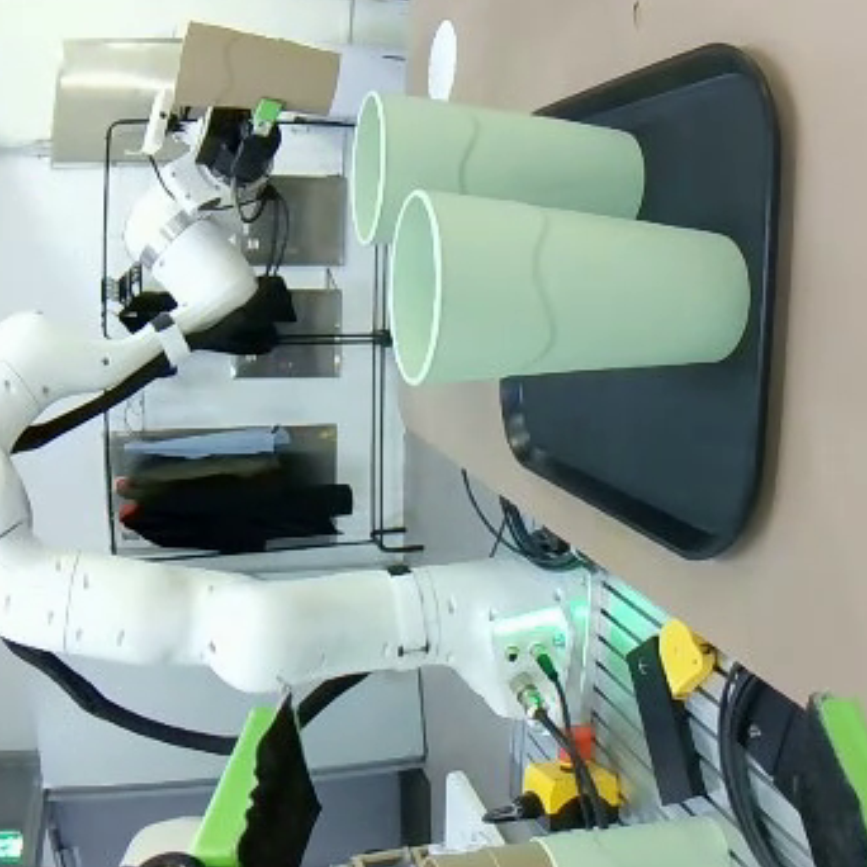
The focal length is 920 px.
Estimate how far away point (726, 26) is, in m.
0.43
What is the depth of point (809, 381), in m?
0.40
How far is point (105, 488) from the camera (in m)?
3.84
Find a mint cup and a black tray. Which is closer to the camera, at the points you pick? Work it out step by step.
Mint cup: at (414, 140), depth: about 45.2 cm
Black tray: at (657, 444), depth: about 52.2 cm
Comparison: 45.2 < 52.2
Closer: mint cup
